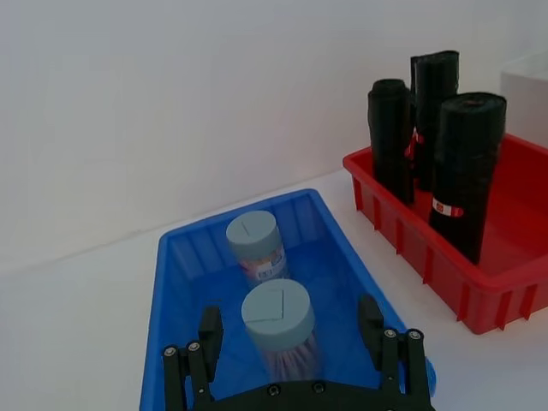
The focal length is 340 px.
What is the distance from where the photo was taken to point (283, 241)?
1.283 ft

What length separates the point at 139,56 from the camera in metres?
0.386

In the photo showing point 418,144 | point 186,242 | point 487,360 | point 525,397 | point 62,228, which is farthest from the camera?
point 62,228

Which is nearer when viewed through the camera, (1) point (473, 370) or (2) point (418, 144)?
(1) point (473, 370)

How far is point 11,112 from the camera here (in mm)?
380

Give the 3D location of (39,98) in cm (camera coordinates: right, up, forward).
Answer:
(-26.9, 11.6, 38.1)

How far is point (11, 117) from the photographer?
383 mm

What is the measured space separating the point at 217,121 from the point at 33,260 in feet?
1.074

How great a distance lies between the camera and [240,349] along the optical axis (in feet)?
0.994

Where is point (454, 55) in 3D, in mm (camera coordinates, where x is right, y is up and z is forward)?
(187, 152, 349)

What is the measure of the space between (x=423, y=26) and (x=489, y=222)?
276mm

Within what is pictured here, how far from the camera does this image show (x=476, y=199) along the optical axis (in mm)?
275

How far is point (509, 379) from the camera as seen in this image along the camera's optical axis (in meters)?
0.241

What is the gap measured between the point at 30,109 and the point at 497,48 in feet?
2.076

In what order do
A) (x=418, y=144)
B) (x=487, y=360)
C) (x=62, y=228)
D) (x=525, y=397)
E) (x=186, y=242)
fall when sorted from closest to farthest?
(x=525, y=397) → (x=487, y=360) → (x=186, y=242) → (x=418, y=144) → (x=62, y=228)

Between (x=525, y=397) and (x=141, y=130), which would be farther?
(x=141, y=130)

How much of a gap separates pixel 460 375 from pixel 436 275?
8.1 cm

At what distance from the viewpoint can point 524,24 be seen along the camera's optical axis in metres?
0.489

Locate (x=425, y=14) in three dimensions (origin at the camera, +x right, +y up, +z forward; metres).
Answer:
(0.200, 0.248, 0.447)

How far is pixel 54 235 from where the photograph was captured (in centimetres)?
46.3

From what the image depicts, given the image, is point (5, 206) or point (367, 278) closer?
point (367, 278)

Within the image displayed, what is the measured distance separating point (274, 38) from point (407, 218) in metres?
0.270

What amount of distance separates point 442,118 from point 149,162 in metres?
0.350
